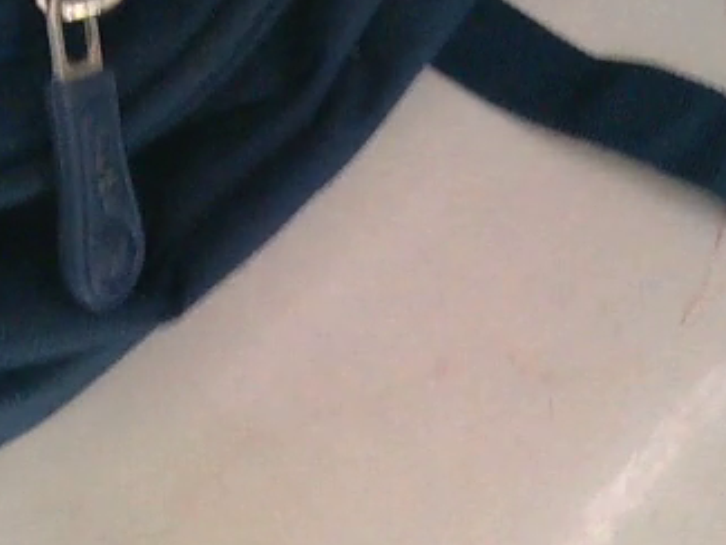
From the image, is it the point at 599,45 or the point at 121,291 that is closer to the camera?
the point at 121,291

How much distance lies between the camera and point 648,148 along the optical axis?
0.212 metres

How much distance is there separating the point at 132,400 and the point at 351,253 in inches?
2.23

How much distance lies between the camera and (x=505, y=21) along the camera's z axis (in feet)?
0.682

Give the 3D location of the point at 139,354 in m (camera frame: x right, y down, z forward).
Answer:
(-0.047, 0.017, 0.183)

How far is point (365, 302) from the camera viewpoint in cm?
19.6

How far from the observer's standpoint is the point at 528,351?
204 millimetres

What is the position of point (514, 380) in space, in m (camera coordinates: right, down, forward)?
(0.035, 0.025, 0.203)

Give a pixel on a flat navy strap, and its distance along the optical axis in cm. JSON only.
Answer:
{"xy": [677, 144], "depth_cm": 21.3}

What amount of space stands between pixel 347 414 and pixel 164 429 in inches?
1.56

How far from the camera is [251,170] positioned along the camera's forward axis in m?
0.181

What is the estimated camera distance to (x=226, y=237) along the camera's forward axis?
180mm

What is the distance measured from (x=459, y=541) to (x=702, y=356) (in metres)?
0.076

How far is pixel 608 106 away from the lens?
210 millimetres

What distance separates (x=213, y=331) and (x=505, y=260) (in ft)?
0.227

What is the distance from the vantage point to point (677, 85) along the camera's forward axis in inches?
8.47
